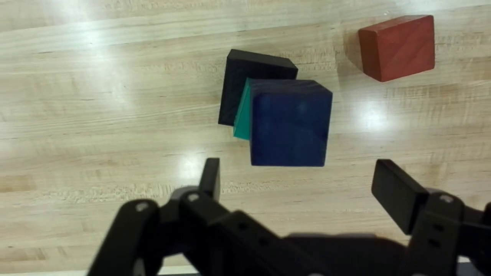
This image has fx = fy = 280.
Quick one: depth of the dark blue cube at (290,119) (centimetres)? 17.8cm
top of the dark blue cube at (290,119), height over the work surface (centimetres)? 16.4cm
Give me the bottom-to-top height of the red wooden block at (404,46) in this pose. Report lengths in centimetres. 5.4cm
